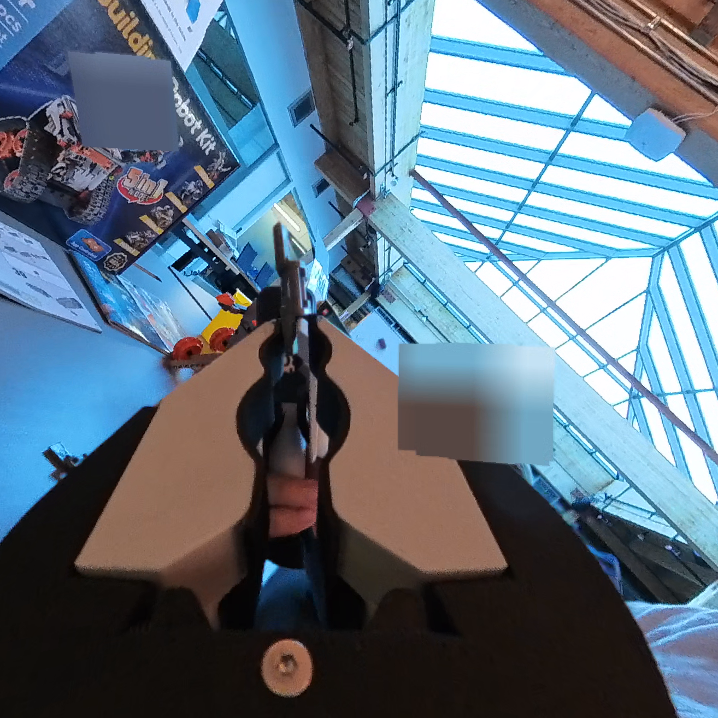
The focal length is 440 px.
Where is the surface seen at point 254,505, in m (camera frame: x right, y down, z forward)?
(-0.018, 0.025, 0.072)

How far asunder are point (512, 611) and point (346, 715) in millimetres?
27

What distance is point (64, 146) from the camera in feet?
1.243

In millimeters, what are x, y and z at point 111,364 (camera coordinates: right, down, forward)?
(-220, 5, 356)

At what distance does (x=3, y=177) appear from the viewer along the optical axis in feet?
1.180

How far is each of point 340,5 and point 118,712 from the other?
5688mm

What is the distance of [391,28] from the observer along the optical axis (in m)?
4.400

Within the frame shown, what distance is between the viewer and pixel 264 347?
0.113 meters

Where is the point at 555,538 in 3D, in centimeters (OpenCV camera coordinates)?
(2.9, 2.8, 7.3)

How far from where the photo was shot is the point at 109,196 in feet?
1.475

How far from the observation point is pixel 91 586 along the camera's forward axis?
0.057m

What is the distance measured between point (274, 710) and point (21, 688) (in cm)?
3.0

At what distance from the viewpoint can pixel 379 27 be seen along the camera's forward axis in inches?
167.81

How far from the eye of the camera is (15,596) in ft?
0.178

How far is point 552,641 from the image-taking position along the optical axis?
0.060m

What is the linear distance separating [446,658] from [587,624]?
0.071ft
